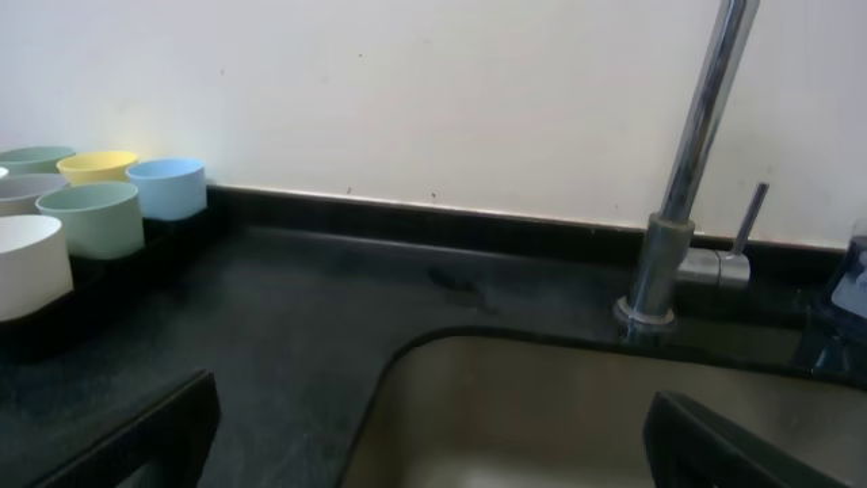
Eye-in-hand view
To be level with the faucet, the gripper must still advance twenty-six centimetres.
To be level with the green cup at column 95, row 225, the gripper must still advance twenty-eight centimetres.
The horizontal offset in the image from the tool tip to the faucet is twenty centimetres right.
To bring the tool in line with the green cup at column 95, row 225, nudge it left.
